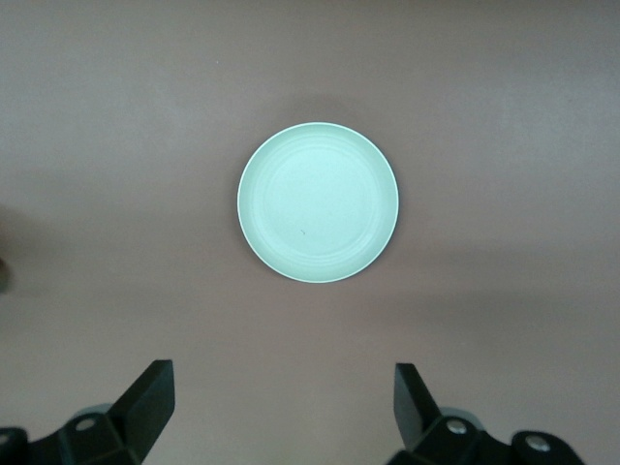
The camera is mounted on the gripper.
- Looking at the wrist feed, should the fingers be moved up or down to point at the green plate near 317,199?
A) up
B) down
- A
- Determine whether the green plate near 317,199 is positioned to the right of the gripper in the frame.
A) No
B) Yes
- B
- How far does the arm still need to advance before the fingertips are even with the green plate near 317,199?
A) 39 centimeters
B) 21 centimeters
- A
